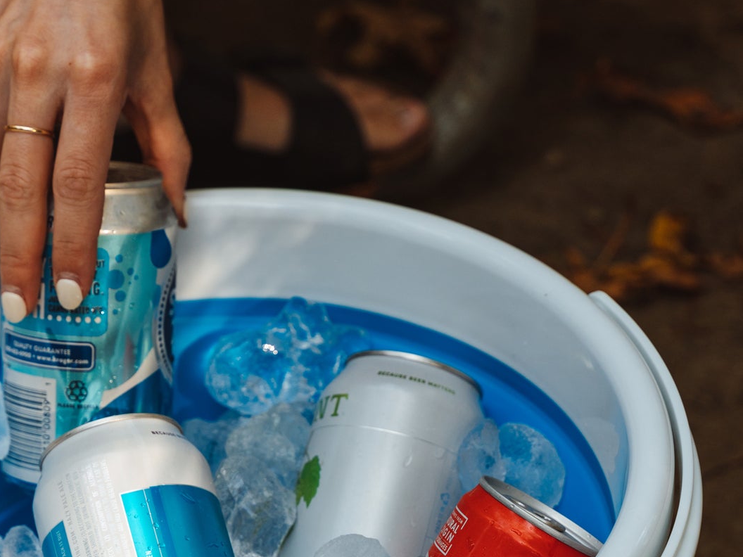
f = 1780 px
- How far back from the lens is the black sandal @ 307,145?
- Approximately 997 millimeters
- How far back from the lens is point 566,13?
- Approximately 1307 millimeters
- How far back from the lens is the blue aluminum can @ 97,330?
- Approximately 639 millimeters
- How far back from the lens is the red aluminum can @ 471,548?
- Approximately 583 millimeters
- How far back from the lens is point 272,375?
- Approximately 719 millimeters
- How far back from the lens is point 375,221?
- Approximately 702 millimeters
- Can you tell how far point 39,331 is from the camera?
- Approximately 640 millimeters
